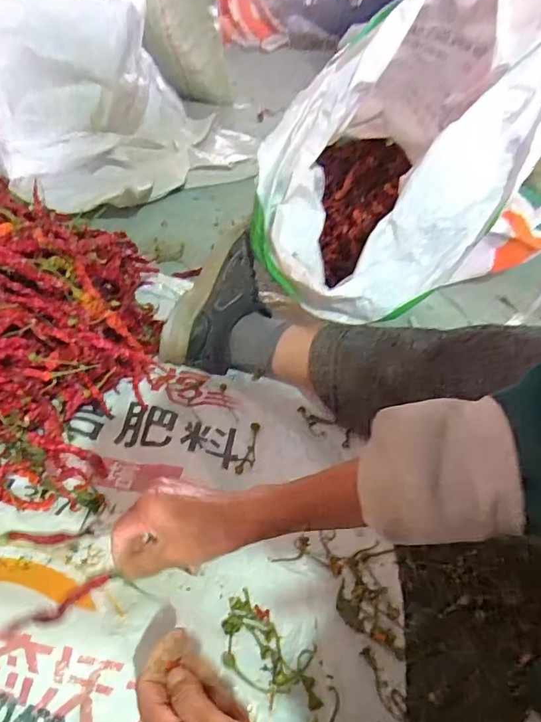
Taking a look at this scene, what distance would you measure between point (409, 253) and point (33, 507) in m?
0.474

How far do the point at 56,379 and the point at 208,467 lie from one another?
0.633ft

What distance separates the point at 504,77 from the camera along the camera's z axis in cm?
58.6

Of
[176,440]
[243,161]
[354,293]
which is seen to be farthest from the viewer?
[243,161]

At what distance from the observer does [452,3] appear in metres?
0.623

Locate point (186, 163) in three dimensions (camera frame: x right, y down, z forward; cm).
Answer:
(-19.7, -39.8, 111.0)

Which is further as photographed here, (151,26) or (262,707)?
(151,26)

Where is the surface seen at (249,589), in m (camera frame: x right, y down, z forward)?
(-0.019, 0.196, 0.395)

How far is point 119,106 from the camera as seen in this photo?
112.4 cm

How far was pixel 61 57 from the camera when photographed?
3.115 ft

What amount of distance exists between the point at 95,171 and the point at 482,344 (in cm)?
85.9

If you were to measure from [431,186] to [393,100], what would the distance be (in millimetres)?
314

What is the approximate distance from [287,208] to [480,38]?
0.252 metres

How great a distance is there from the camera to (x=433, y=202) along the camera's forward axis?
0.594 meters

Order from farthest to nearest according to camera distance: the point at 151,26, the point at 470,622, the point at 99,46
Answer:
the point at 151,26 > the point at 99,46 > the point at 470,622

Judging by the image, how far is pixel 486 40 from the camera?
65.4 centimetres

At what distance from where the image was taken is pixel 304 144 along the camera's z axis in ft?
2.140

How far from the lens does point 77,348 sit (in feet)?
1.769

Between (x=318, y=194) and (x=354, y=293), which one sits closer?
(x=354, y=293)

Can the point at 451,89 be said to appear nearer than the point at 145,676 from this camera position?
No

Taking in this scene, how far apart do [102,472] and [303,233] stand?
15.21 inches

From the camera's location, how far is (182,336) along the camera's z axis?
601 millimetres

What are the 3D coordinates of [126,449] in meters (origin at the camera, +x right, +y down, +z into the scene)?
(-0.158, 0.098, 0.501)
